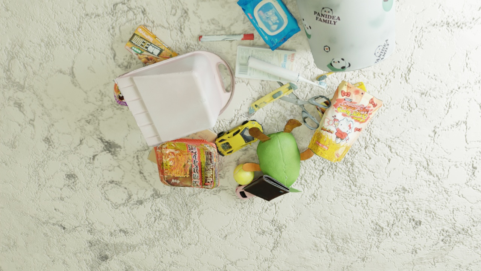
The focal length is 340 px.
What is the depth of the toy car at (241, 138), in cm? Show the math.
Opposite edges: (216, 147), (262, 126)
Actual size ≈ 14.8 cm
Apparent size = √((262 - 216)² + (147 - 126)²) = 51 px
Distance = focal length × actual size / apparent size = 340 × 14.8 / 51 = 98.7 cm
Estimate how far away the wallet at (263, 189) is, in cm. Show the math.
Opposite edges: (242, 188), (289, 191)
Actual size ≈ 14.1 cm
Apparent size = √((289 - 242)² + (191 - 188)²) = 47 px
Distance = focal length × actual size / apparent size = 340 × 14.1 / 47 = 102.0 cm
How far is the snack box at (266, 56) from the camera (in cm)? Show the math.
Opposite edges: (235, 60), (294, 66)
Actual size ≈ 15.8 cm
Apparent size = √((294 - 235)² + (66 - 60)²) = 59 px
Distance = focal length × actual size / apparent size = 340 × 15.8 / 59 = 91.1 cm
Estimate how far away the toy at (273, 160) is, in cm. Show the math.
Opposite edges: (291, 118), (291, 192)
Actual size ≈ 21.6 cm
Apparent size = 192 - 118 = 74 px
Distance = focal length × actual size / apparent size = 340 × 21.6 / 74 = 99.2 cm
